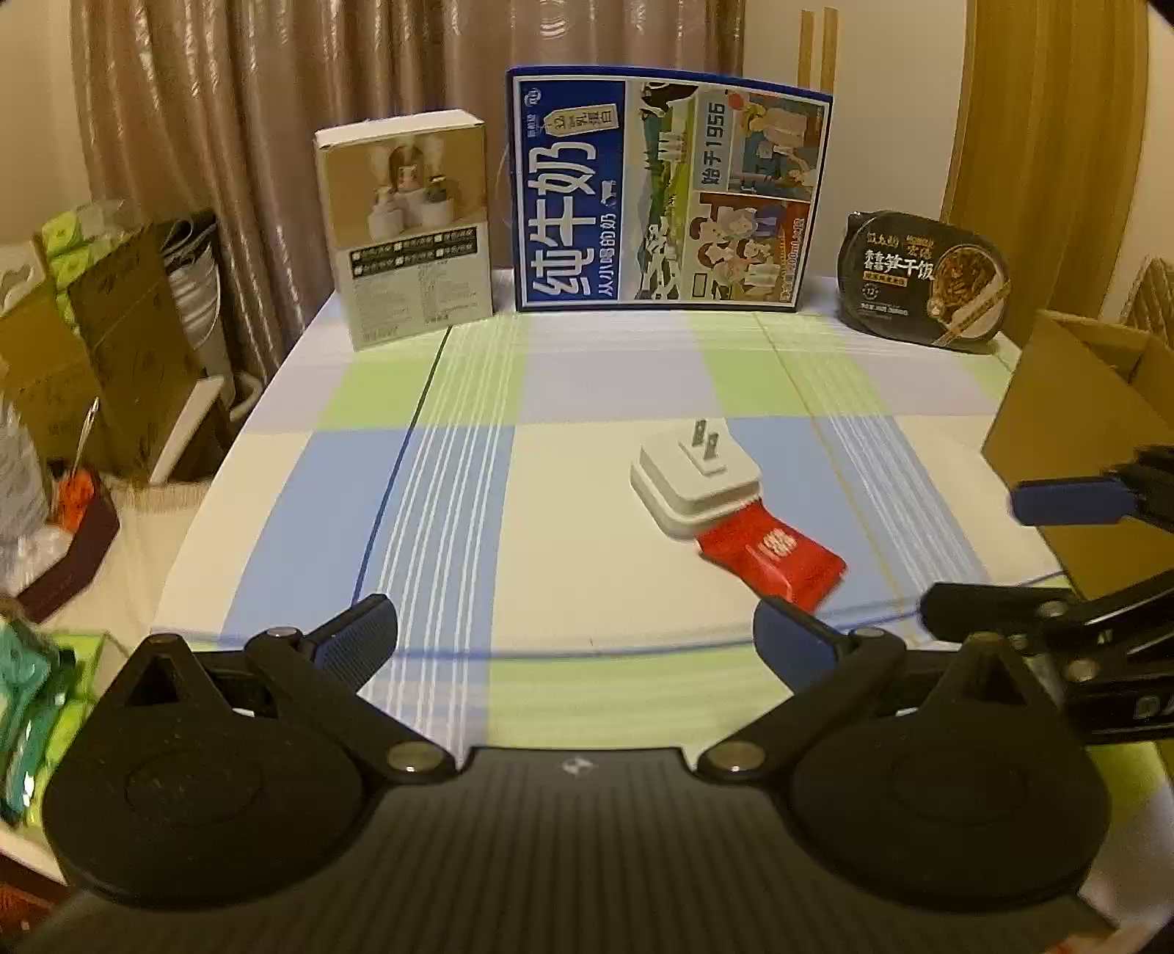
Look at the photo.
> The small red-and-white packet located at (776,561) is how far from the camera in inches?
10.0 inches from the camera.
> The white plug adapter located at (690,472) width in inches?
Maybe 2.5 inches.
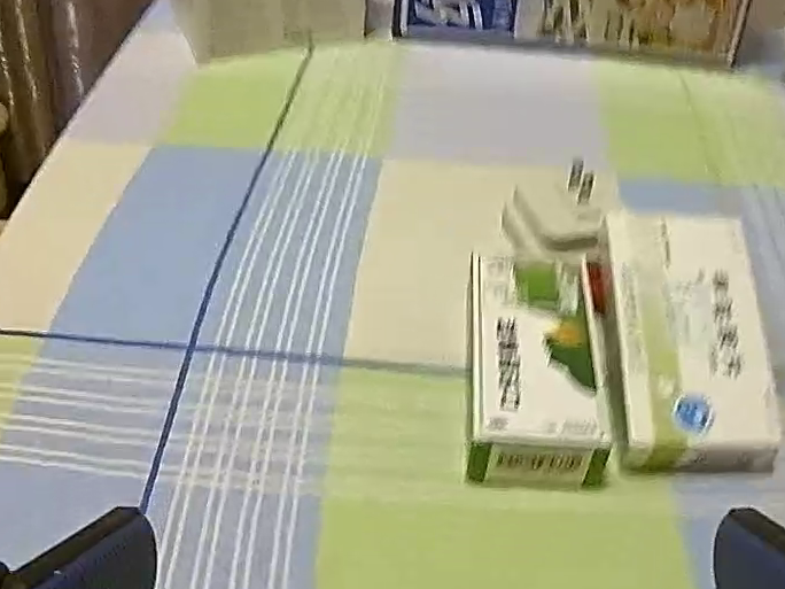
> The green-and-white medicine box located at (539,409) is how far from the camera in inches?
13.4 inches from the camera.
> The green-and-white medicine box located at (539,409) width in inches?
Maybe 2.2 inches.
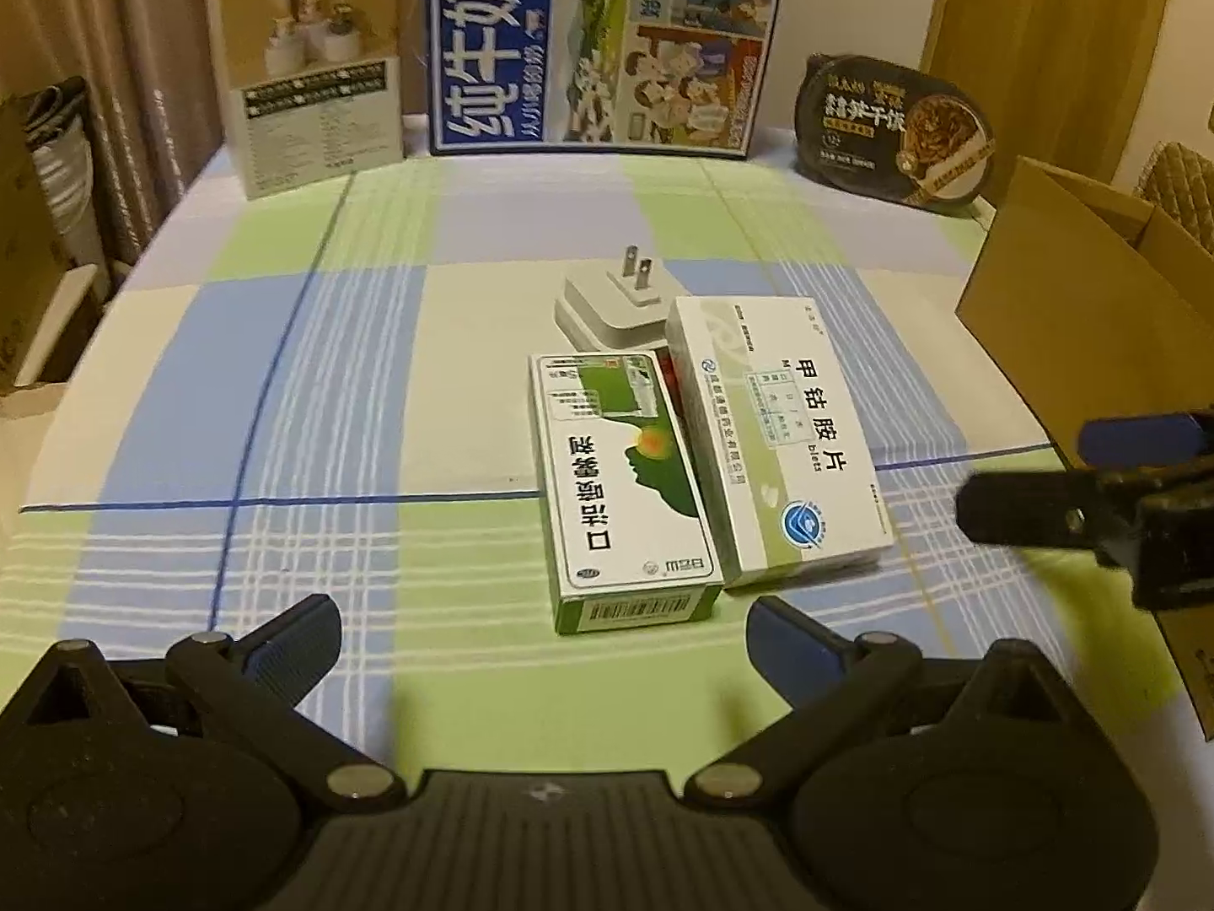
> The beige product box located at (302,19) is how far from the camera in inches?
13.2 inches from the camera.
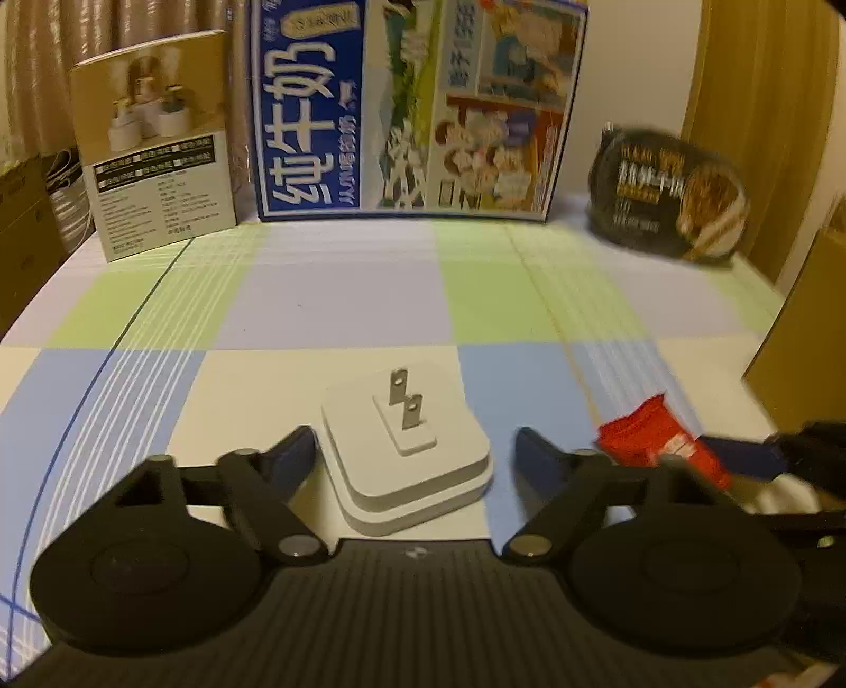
> The white plug adapter located at (406,452) is how far from the camera in inches?
5.3 inches from the camera.
